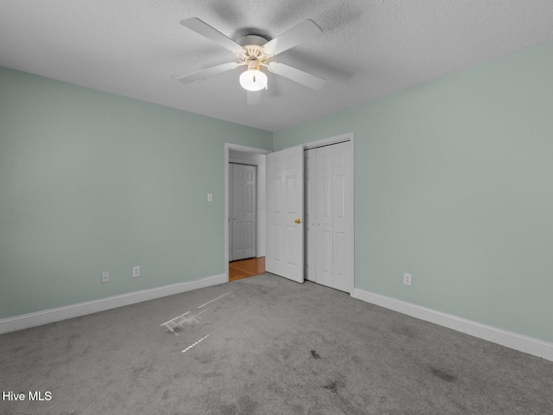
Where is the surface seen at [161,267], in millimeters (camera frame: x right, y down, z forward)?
(-1473, 775, 3266)

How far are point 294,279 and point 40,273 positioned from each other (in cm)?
300

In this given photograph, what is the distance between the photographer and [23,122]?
95.1 inches

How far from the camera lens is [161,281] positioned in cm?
327

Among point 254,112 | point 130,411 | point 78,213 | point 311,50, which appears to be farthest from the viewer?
point 254,112

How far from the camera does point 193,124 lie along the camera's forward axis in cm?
355

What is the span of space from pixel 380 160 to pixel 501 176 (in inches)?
44.4

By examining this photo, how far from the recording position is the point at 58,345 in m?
2.11

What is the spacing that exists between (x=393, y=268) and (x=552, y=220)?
1366 millimetres

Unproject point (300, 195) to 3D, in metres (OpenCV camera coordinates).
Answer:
(0.37, -0.17, 3.83)

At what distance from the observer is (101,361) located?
75.4 inches

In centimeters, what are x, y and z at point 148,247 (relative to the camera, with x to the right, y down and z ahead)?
(-160, 50, 316)

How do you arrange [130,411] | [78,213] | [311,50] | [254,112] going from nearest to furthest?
[130,411], [311,50], [78,213], [254,112]

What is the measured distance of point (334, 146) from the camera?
3.61 metres

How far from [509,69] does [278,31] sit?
1963mm

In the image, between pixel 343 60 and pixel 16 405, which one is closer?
pixel 16 405

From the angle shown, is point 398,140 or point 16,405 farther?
point 398,140

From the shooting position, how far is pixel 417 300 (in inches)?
106

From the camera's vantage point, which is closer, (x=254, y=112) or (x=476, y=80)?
(x=476, y=80)

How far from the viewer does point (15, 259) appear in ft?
7.79

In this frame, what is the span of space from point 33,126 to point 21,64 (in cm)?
54

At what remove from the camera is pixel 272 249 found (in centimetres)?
433

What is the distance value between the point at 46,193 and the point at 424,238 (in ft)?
12.7
